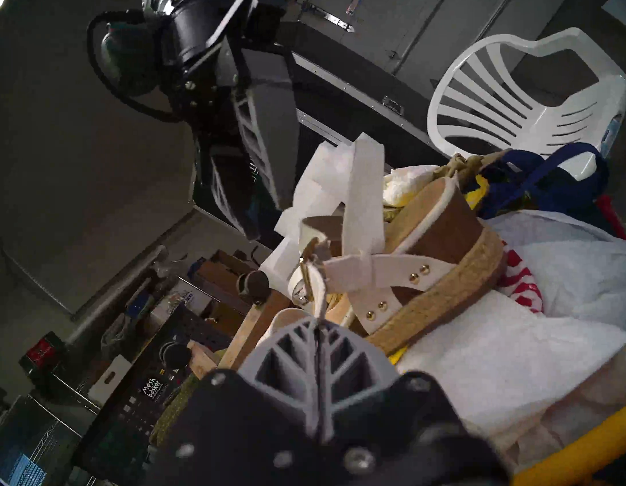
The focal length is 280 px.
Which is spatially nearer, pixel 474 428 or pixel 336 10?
pixel 474 428

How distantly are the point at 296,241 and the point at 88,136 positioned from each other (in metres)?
2.366

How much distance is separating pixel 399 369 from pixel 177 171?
13.416ft

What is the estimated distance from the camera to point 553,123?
2.781ft

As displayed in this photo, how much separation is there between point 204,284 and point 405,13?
322.2 centimetres

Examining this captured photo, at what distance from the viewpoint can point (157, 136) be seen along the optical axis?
10.460 ft

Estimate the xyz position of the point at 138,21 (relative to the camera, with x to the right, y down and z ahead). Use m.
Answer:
(-0.125, -0.158, 0.166)

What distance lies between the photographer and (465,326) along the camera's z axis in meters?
0.151

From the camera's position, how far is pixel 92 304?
218.0 cm

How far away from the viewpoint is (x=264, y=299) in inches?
17.30

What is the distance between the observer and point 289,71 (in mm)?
141

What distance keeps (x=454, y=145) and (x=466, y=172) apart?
2.741 feet

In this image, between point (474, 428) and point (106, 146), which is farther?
point (106, 146)

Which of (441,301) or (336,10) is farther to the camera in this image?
(336,10)

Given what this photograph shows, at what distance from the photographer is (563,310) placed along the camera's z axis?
12.0 centimetres

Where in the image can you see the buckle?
(306, 279)

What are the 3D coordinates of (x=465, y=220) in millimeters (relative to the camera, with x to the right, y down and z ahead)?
(90, -13, 158)

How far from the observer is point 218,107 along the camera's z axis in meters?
0.190
